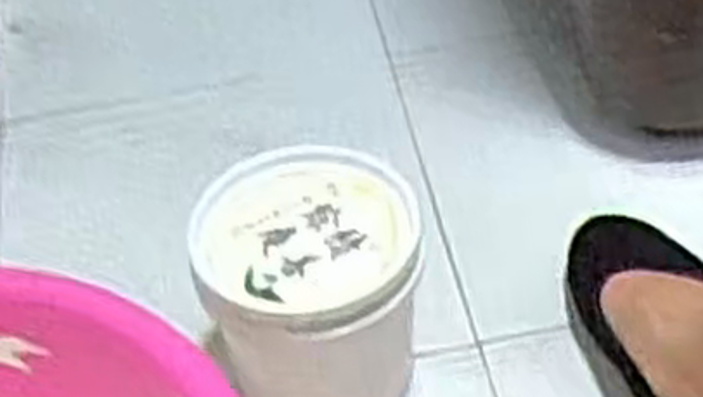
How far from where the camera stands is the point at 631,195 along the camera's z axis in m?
0.91

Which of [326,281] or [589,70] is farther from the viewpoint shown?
[589,70]

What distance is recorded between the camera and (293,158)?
2.546 feet

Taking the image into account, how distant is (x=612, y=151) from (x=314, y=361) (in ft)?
0.97

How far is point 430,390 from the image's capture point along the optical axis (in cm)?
80.1

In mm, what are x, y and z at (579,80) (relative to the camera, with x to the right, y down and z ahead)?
(165, -85, 967)

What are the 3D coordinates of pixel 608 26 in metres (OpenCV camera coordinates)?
(0.173, -0.115, 0.900)

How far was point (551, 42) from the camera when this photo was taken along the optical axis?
3.158ft

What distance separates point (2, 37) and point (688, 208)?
0.56m

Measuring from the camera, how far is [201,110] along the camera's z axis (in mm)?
1008

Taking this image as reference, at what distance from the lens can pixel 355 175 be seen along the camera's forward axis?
2.504 ft

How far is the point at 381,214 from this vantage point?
0.74m

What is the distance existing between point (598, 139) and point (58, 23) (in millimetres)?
460

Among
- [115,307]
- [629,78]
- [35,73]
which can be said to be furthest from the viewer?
[35,73]

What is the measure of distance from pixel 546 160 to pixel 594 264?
0.12 metres

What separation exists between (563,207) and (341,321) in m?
0.28

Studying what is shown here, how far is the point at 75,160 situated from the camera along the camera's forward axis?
1.01 m

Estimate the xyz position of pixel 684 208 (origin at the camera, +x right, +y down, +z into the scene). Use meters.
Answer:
(0.223, 0.007, 0.891)

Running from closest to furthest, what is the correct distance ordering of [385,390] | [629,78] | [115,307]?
[115,307]
[385,390]
[629,78]

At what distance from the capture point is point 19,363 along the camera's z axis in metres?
0.72

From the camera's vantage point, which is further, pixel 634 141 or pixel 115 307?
pixel 634 141

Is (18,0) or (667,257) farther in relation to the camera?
(18,0)

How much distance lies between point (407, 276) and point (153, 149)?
0.37 metres
